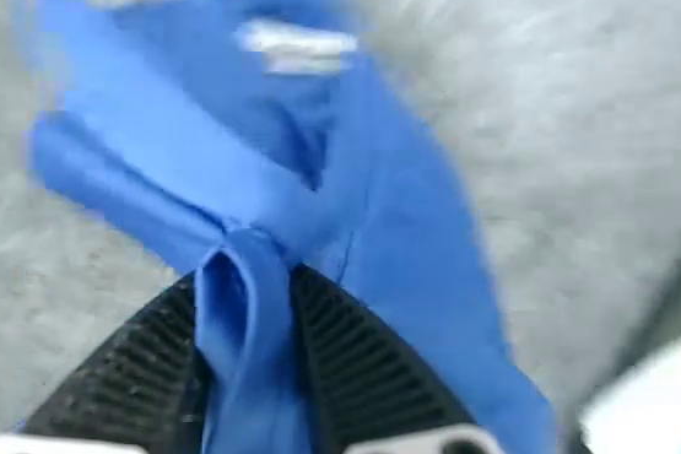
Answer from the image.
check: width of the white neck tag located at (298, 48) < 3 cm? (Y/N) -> Y
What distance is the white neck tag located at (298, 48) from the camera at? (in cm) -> The camera is 16.1 cm from the white neck tag located at (298, 48).
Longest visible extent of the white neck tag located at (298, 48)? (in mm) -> close to 30 mm
